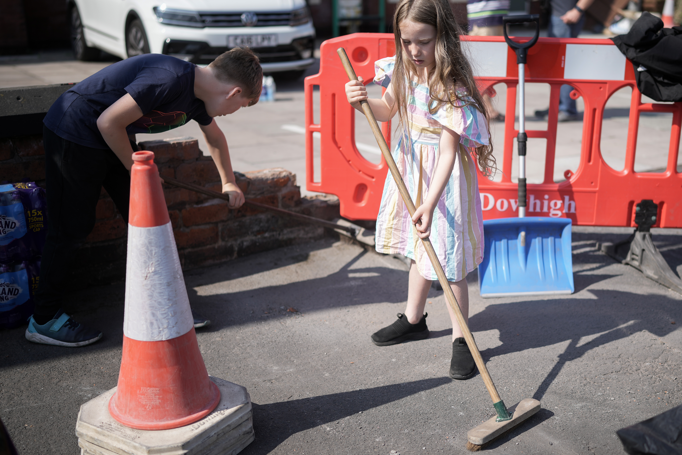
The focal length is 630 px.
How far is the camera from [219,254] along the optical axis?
158 inches

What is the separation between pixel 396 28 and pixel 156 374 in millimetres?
1660

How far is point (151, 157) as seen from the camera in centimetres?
220

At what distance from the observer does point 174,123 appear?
2908 millimetres

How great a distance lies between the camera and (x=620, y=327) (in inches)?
129

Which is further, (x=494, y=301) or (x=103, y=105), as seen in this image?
(x=494, y=301)

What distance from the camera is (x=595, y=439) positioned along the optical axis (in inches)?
94.0

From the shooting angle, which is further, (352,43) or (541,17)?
(541,17)

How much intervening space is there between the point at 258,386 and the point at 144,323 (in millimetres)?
723

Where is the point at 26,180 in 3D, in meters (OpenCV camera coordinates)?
(-1.68, -0.25, 3.37)

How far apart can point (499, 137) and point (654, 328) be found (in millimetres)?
3539

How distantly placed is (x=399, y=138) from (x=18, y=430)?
2117 mm

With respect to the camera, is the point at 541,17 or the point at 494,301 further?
the point at 541,17

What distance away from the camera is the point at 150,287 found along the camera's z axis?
2.21 metres

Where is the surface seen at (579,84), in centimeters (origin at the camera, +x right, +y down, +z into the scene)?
(144, -87, 382)

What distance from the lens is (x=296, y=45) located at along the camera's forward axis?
8781mm

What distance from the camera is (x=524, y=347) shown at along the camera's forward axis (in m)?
3.09

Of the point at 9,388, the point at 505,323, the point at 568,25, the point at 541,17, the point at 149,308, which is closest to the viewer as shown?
the point at 149,308

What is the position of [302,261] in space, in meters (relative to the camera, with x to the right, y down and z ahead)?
(-0.25, 0.22, 4.10)

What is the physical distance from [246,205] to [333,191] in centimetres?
58

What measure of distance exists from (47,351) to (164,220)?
1.25 metres

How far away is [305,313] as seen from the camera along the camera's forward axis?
3.44m

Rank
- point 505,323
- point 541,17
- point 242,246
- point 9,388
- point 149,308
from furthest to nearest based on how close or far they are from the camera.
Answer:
point 541,17, point 242,246, point 505,323, point 9,388, point 149,308
